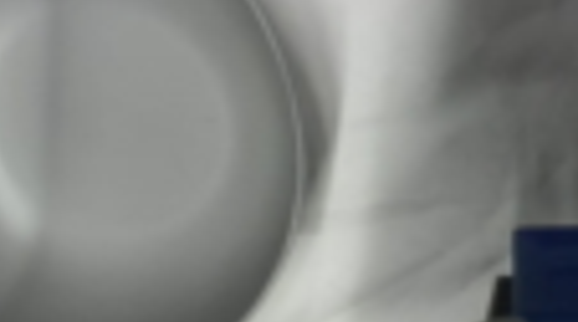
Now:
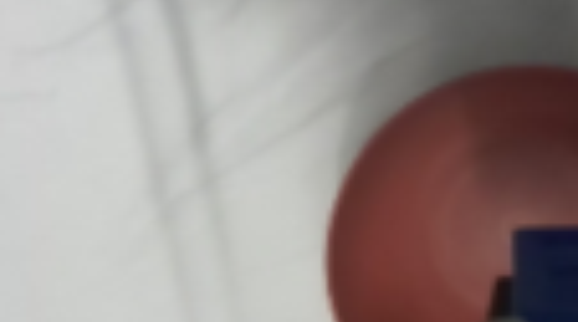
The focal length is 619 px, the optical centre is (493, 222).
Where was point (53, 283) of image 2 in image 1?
out of view
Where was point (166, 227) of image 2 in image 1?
out of view
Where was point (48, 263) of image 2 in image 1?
out of view
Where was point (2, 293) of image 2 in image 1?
out of view
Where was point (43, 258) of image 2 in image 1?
out of view
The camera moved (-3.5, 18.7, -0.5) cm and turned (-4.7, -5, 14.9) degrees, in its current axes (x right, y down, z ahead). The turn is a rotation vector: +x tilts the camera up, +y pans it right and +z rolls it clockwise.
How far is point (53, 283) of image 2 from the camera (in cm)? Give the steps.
Match in image 1: out of view, so can't triangulate
Depth by eye ≈ 32.6 cm
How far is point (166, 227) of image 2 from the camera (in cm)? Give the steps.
Match in image 1: out of view, so can't triangulate
Depth by eye ≈ 32.0 cm
